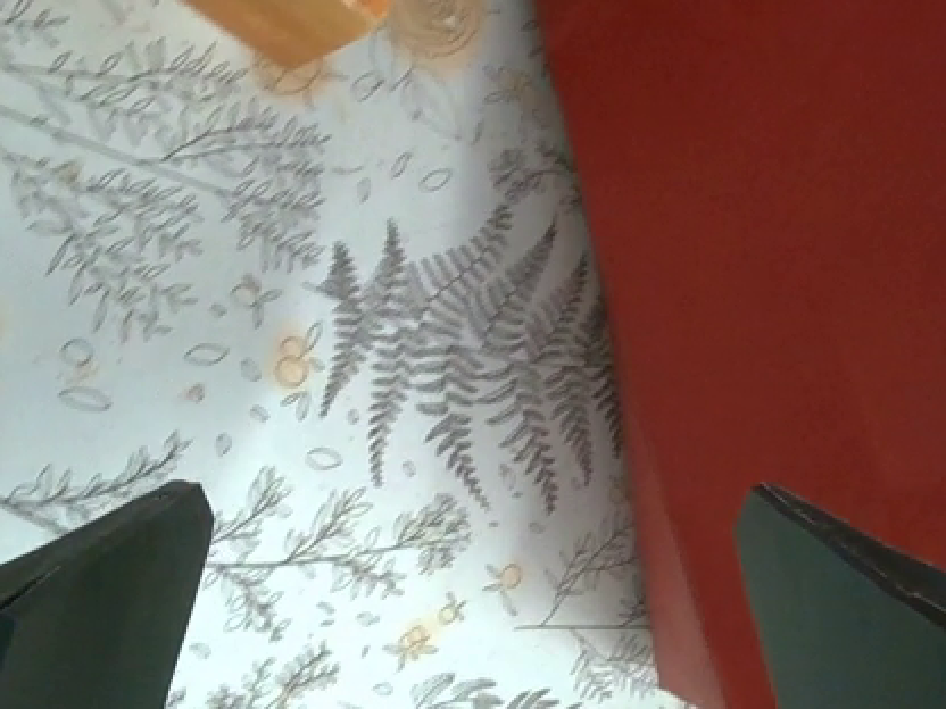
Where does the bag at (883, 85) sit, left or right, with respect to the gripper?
right
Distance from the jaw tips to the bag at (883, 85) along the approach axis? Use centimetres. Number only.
9.1
